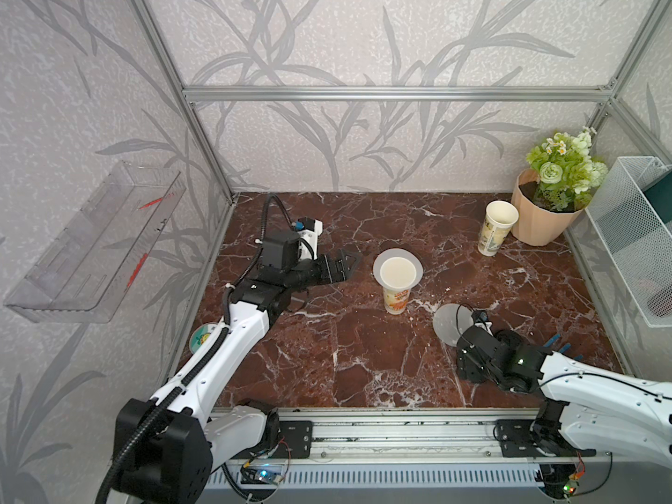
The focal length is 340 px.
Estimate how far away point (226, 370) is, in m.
0.481
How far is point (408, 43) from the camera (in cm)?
88.2
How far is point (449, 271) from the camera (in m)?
1.031
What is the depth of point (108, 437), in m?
0.726
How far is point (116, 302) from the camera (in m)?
0.604
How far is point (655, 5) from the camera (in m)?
0.795
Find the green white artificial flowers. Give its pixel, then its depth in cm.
(568, 173), 87.9 cm
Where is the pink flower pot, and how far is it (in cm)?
(533, 223), 99.3 cm
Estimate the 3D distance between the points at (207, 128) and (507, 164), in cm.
98.2
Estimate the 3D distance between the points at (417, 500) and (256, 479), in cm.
33.5
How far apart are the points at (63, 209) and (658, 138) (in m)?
1.281
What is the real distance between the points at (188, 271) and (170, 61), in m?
0.581
